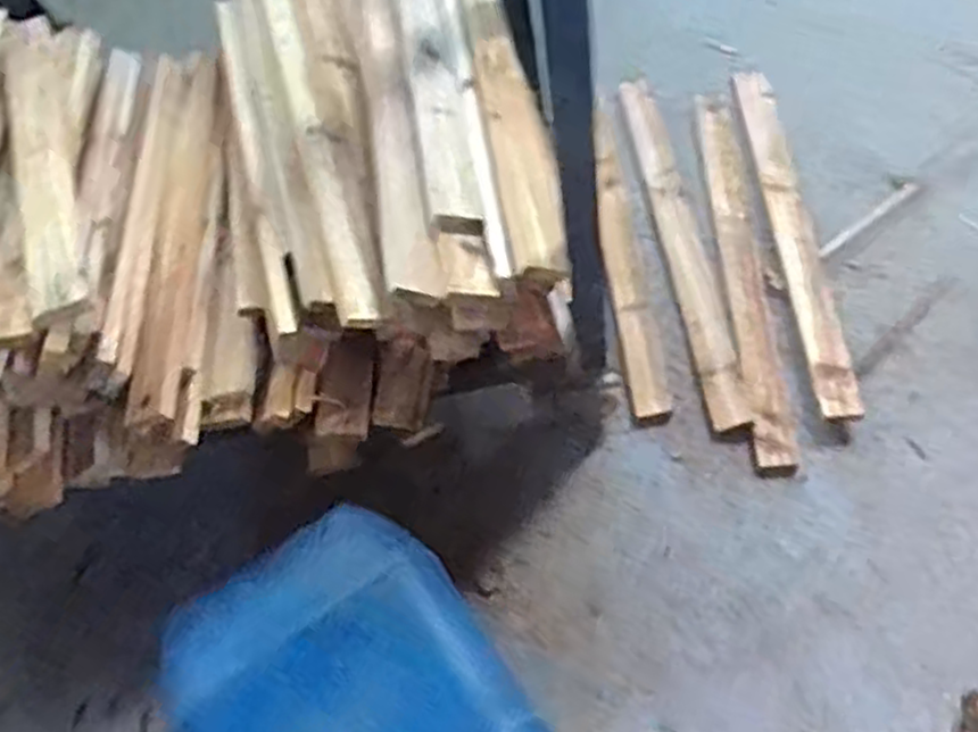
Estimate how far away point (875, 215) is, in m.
1.305
